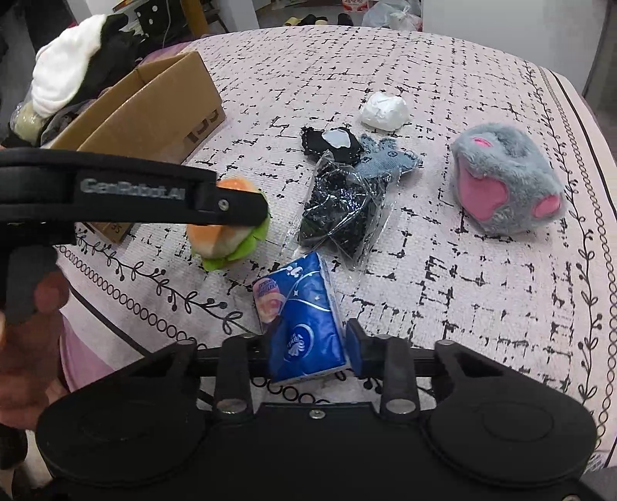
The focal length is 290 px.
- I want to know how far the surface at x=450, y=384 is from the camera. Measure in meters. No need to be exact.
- approximately 0.06 m
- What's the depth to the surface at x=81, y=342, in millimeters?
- approximately 198 mm
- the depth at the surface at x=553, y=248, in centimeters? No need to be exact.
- approximately 18 cm
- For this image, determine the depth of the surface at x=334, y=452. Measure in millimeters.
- approximately 44 mm
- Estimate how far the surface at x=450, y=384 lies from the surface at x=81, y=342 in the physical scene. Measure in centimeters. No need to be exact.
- approximately 30 cm
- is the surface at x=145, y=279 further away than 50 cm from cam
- no
